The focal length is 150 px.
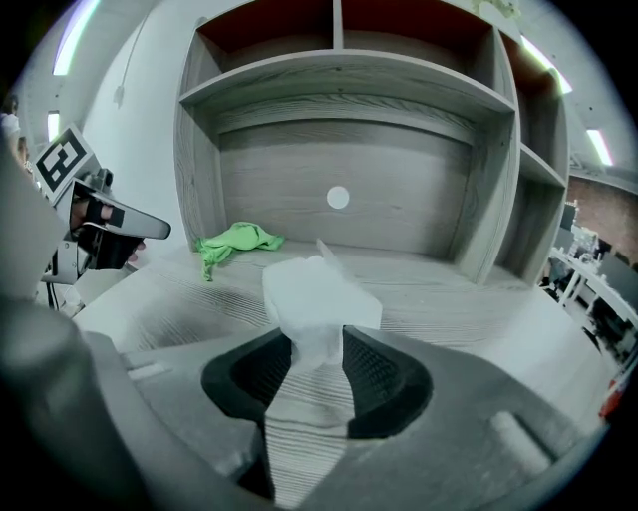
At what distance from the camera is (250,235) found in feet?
1.05

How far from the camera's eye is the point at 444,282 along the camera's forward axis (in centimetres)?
22.7

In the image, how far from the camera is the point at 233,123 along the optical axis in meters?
0.26

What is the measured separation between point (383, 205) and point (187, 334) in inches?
15.49

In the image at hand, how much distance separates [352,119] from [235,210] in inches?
13.90

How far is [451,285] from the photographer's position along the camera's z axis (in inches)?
8.58

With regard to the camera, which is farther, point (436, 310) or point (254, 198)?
point (254, 198)

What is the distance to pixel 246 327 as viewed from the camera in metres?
0.15

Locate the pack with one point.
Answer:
(316,293)

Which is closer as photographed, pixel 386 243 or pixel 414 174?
pixel 414 174

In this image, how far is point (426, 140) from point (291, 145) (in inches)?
11.22

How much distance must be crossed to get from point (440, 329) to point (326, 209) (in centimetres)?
30.2

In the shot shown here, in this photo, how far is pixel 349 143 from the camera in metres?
0.26

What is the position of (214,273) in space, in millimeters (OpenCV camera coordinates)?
(-176, 34, 225)

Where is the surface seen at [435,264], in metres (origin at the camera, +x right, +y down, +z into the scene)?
(0.260, 0.024, 0.286)

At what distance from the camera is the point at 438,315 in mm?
165

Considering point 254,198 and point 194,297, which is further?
point 254,198

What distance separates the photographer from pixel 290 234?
375mm
